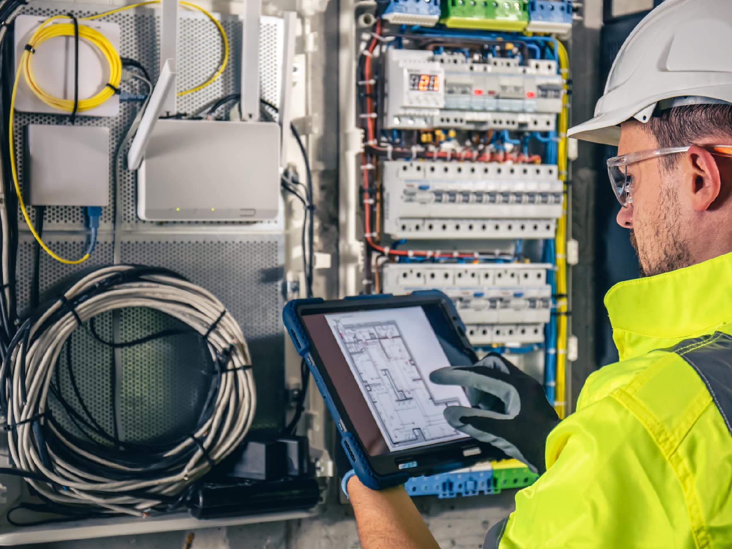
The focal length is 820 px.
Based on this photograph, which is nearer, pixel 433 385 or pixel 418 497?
pixel 433 385

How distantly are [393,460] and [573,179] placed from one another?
1377mm

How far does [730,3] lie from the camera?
1117 mm

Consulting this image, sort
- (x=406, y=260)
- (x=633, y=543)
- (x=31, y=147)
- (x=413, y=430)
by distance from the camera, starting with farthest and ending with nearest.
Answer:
(x=406, y=260) > (x=31, y=147) > (x=413, y=430) > (x=633, y=543)

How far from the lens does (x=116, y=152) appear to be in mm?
2206

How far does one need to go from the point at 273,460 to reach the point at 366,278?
59cm

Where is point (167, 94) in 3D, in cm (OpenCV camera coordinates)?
(-46, -42, 193)

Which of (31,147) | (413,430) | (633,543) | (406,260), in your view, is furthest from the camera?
(406,260)

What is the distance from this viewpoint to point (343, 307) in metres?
1.84

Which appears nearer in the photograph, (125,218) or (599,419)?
(599,419)

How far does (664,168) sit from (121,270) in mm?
1455

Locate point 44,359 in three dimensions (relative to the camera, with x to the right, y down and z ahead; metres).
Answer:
(-0.79, 0.21, 2.05)

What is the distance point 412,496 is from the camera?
2.40 meters

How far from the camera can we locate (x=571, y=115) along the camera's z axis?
2.61m

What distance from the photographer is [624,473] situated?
865mm

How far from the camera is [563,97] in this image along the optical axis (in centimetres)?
255

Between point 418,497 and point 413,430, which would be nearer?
point 413,430

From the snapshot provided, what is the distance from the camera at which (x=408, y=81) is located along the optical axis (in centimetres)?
233

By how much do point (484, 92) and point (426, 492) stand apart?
3.84 feet

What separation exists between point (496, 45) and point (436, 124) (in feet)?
1.15

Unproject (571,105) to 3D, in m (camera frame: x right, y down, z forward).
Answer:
(0.65, -0.54, 2.60)

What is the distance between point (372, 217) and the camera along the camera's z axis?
2.41 m

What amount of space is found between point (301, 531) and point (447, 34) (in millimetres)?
1531
